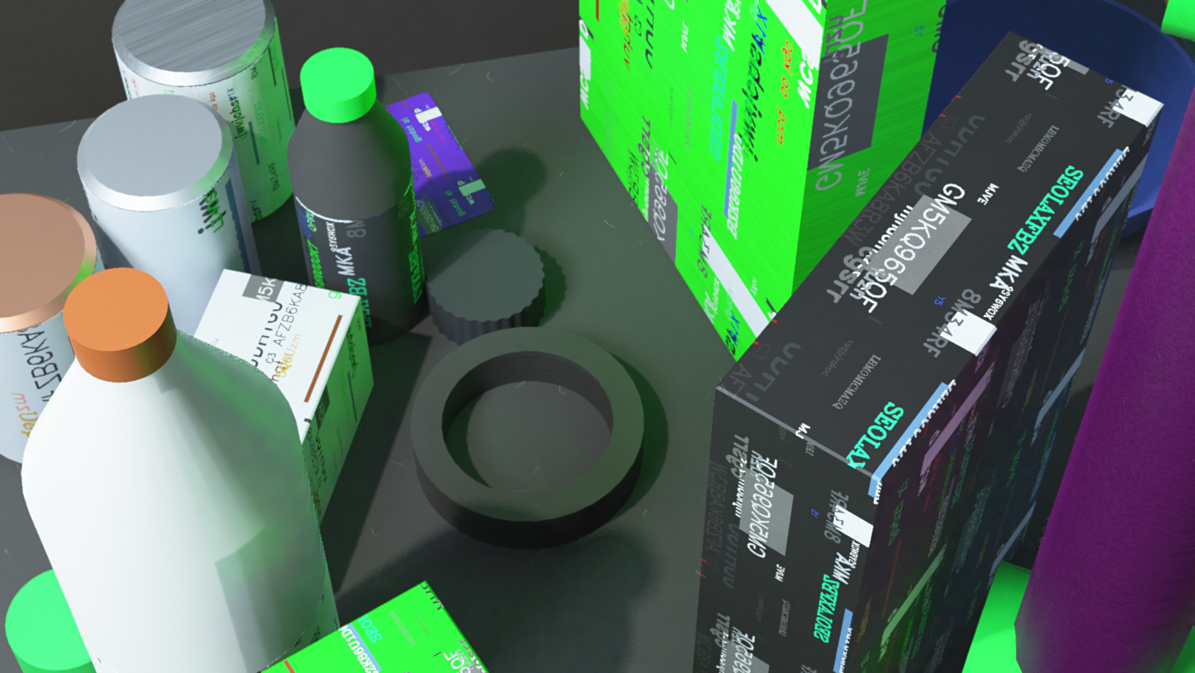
[INFO] closer one (the bottle at column 357, row 196, the box at column 918, row 381): The box.
[INFO] distance between point column 980, row 474 and the bottle at column 357, row 196: 0.303 meters.
[INFO] point column 203, row 84 z-depth: 0.933 meters.
[INFO] depth separation point column 52, row 601 to point column 634, row 426: 0.124 meters.
[INFO] point column 652, row 4 distance to camera: 0.904 meters.
[INFO] camera depth of point column 437, row 199: 1.031 meters.
[INFO] measured depth of point column 569, row 591: 0.903 meters.
